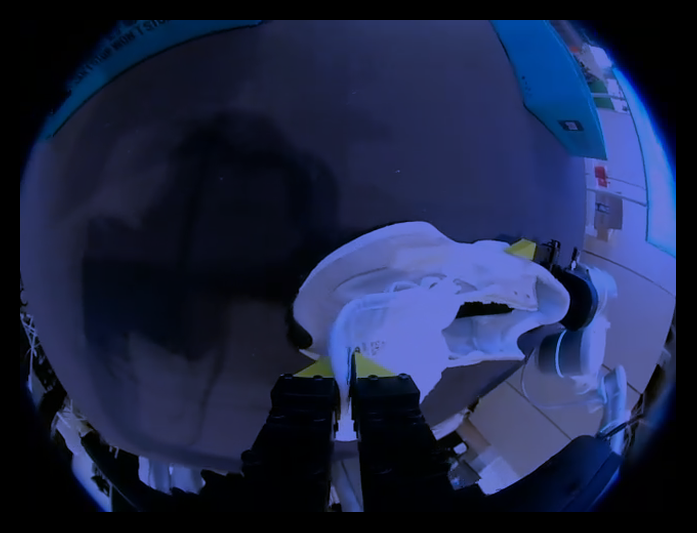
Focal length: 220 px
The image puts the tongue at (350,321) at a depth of 112 millimeters.
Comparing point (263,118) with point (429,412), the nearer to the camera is point (263,118).
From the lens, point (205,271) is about 146 millimeters away.
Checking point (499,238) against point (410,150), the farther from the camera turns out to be point (499,238).
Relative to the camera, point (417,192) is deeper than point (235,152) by 53 millimeters.
